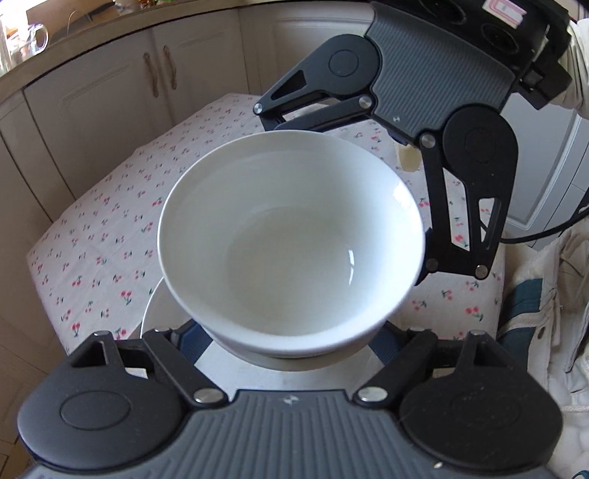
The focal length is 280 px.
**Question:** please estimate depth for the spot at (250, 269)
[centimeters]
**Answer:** 14.5 centimeters from the camera.

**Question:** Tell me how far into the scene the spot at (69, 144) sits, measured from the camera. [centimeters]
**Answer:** 47.7 centimeters from the camera.

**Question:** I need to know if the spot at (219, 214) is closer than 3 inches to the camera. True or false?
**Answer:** False

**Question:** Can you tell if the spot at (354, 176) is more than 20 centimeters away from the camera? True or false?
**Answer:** False

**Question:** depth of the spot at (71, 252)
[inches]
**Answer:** It's about 11.4 inches away.

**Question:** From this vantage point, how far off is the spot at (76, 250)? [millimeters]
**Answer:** It's 292 millimeters away.

